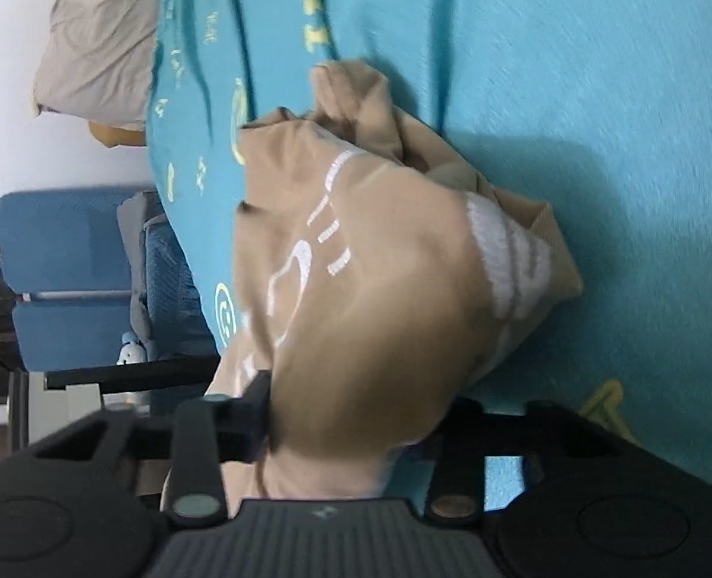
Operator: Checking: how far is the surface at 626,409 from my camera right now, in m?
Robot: 0.10
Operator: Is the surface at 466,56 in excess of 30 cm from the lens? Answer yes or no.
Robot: No
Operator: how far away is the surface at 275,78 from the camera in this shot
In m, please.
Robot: 0.29
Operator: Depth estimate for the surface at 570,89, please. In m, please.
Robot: 0.11
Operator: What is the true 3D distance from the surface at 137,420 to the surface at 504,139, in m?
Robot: 0.13
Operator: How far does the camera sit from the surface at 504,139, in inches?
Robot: 5
